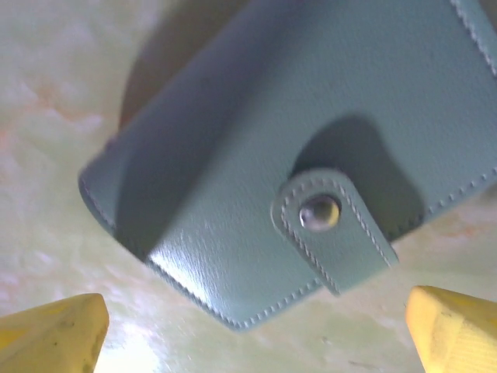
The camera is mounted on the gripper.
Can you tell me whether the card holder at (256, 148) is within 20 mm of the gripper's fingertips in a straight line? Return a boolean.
False

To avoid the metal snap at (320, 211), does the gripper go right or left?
Left

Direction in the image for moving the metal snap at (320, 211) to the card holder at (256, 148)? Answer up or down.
Up

